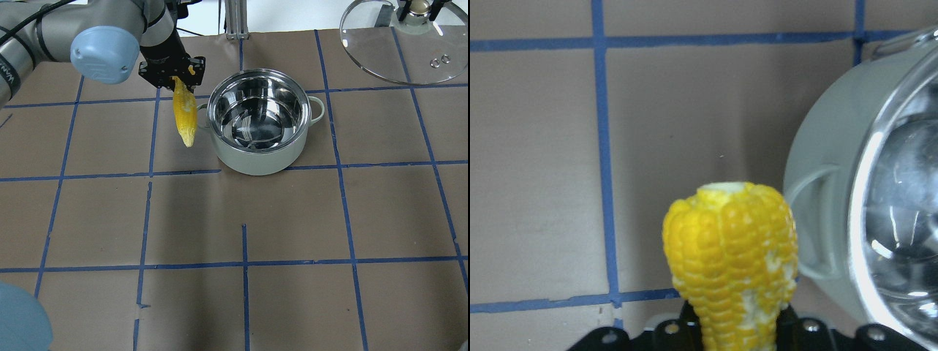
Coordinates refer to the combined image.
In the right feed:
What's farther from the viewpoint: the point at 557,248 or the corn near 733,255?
The point at 557,248
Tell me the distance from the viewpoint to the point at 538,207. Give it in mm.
334 mm
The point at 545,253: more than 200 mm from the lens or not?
Yep
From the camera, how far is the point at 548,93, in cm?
32.4 cm
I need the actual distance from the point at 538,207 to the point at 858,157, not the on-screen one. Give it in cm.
29.2 cm
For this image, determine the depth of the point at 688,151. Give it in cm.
34.1 cm
